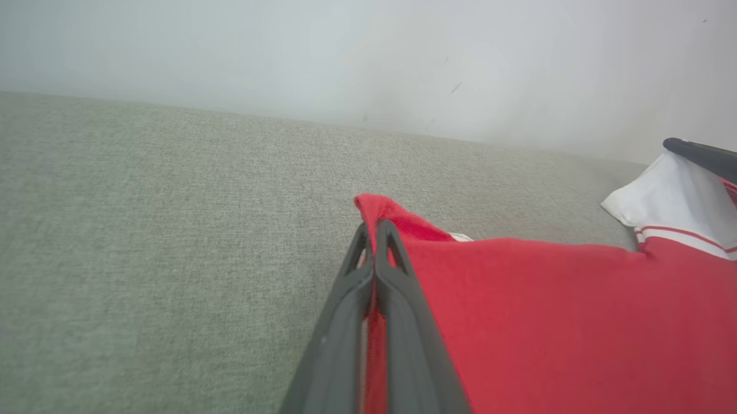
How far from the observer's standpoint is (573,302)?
181 mm

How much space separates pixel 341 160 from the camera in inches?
9.20

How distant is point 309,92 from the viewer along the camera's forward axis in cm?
39.9

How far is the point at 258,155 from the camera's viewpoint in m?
0.21

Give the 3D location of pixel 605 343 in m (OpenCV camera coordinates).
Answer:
(0.144, 0.083, 0.168)

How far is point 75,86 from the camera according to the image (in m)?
0.32

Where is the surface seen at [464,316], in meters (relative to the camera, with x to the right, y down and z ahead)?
(0.050, 0.057, 0.149)

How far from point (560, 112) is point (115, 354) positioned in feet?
2.12

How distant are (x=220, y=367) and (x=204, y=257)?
5.2 centimetres

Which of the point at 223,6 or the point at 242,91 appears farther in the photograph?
the point at 242,91

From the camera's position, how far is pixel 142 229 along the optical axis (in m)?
0.14

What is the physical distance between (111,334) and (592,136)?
75.1cm

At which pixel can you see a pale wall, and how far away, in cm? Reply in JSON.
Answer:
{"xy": [346, 51], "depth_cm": 37.5}

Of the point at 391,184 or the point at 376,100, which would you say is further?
the point at 376,100

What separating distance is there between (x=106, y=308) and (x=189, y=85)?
12.84 inches

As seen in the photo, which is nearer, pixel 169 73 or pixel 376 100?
pixel 169 73

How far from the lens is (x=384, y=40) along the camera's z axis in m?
0.38

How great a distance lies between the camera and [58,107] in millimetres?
200
